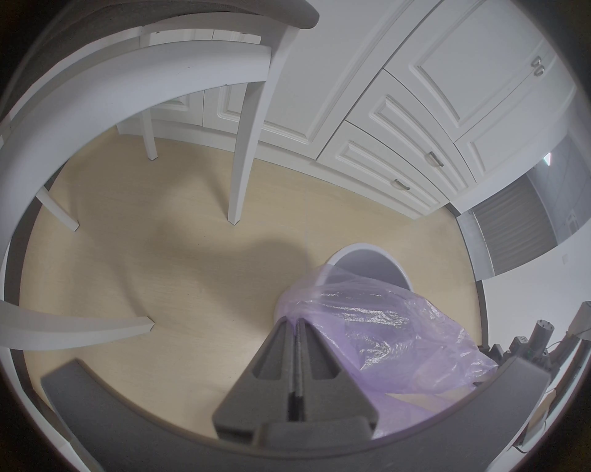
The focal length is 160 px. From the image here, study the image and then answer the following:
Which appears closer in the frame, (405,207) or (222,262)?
(222,262)

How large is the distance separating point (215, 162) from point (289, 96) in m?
0.310

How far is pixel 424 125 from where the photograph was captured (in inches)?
13.92

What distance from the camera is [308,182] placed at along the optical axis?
60.5 cm

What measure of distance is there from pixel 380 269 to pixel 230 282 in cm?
32.7

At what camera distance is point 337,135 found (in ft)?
1.456

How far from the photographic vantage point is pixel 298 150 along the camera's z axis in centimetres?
50.4

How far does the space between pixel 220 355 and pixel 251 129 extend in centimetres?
42.9

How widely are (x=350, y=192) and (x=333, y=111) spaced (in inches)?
14.98

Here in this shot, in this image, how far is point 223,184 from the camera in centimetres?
45.3

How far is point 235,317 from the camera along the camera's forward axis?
32.8cm

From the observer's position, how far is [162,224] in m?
0.336

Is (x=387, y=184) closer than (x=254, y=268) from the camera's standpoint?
No

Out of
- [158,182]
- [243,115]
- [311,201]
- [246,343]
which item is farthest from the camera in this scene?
[311,201]

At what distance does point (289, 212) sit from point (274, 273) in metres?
0.205

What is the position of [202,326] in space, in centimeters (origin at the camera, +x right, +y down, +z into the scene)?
(-20.3, 19.8, 29.1)

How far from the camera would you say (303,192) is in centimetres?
57.0

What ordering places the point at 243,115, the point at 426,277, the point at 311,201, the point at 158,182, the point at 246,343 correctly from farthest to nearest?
1. the point at 426,277
2. the point at 311,201
3. the point at 158,182
4. the point at 246,343
5. the point at 243,115

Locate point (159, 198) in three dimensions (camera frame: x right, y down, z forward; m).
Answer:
(-0.378, -0.106, 0.353)

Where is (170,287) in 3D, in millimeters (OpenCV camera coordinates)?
(-283, 115, 294)

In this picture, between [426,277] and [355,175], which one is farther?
[426,277]

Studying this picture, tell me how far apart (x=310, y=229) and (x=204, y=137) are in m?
0.483

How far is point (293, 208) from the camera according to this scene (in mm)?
523
